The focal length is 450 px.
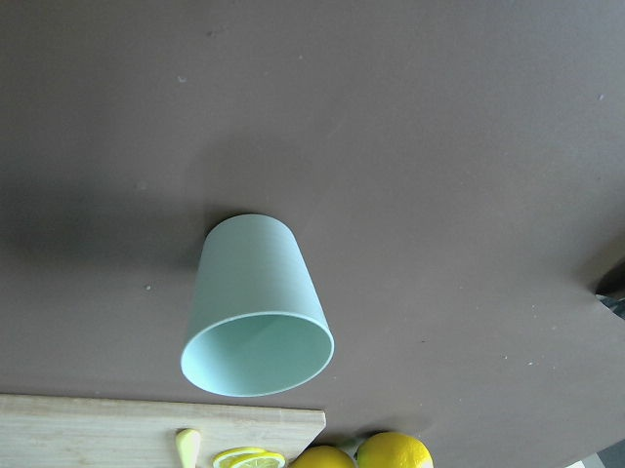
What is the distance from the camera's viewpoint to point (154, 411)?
0.398 meters

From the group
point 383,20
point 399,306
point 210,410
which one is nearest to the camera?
point 383,20

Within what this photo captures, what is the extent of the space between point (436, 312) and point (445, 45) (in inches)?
8.85

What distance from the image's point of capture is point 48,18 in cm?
18.3

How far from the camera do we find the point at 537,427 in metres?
0.601

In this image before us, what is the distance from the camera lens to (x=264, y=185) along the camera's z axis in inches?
10.13

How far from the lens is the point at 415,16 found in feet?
0.670

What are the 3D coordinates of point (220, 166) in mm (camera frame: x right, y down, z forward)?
(-50, -36, 244)

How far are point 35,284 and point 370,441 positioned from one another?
0.393 meters

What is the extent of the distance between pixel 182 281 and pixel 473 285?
219 millimetres

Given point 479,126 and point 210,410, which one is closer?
point 479,126

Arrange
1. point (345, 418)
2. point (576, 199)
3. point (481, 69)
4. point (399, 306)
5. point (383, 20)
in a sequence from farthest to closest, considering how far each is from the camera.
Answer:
1. point (345, 418)
2. point (399, 306)
3. point (576, 199)
4. point (481, 69)
5. point (383, 20)

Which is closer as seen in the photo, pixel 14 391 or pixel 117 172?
pixel 117 172

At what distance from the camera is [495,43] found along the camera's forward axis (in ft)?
0.718

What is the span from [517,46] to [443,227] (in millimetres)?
121

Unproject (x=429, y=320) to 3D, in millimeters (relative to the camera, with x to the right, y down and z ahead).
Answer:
(97, 74, 380)

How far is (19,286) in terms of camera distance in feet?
0.926

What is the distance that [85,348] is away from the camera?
1.105ft

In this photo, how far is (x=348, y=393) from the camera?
45.0cm

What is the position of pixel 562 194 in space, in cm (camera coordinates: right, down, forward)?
(16.5, -2.5, 29.8)

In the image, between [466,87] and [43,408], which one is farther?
[43,408]

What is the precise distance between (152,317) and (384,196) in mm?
185

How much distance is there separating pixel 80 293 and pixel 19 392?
14.3cm
